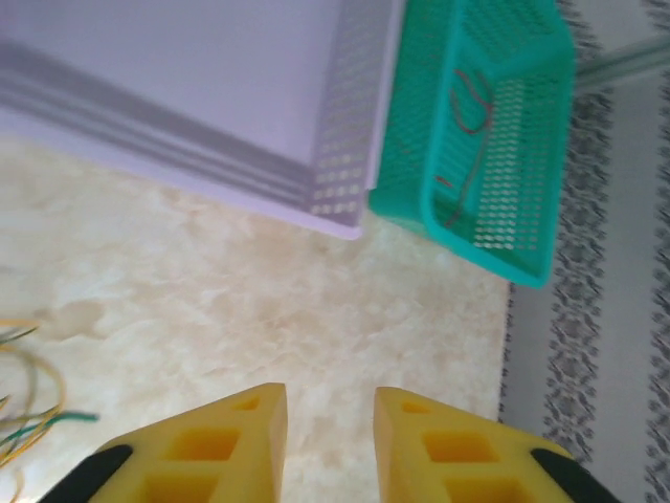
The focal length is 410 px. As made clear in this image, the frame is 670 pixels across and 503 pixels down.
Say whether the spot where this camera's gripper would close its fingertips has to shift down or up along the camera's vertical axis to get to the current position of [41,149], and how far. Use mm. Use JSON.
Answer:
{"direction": "up", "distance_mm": 101}

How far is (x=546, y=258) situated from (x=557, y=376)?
0.859 feet

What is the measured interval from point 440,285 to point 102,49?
1.414 ft

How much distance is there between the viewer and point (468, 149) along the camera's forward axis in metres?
0.567

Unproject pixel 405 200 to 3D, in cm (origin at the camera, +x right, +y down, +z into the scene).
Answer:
(7.1, -5.0, 37.8)

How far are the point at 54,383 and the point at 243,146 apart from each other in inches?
8.69

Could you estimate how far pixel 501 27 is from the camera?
53.2 centimetres

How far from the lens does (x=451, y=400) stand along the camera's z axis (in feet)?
1.804

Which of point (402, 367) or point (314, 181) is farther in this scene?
point (402, 367)

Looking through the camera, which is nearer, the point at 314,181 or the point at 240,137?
the point at 240,137

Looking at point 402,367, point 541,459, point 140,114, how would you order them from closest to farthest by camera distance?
point 541,459 → point 140,114 → point 402,367

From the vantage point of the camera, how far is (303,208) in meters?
0.384

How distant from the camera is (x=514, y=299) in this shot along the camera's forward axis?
28.31 inches

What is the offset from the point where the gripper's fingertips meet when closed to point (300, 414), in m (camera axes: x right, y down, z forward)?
(-0.027, 0.117, 0.297)

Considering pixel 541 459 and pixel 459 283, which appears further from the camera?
pixel 459 283

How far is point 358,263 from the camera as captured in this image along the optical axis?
1.437 ft

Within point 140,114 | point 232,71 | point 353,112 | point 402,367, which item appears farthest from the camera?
point 402,367

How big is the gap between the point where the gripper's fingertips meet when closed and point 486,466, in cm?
4.1

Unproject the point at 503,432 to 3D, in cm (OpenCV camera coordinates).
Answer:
(3.0, 3.0, 7.0)

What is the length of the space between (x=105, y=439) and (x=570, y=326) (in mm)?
649

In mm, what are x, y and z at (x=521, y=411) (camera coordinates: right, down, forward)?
(322, 259, 678)

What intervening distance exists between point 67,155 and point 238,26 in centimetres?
17.5

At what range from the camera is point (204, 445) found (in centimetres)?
7.3

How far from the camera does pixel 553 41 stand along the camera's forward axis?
54.1 cm

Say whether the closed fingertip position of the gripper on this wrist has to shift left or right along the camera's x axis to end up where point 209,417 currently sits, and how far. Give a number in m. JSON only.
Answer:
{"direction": "left", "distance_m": 0.022}

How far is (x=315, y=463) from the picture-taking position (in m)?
0.401

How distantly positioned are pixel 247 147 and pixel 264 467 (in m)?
0.313
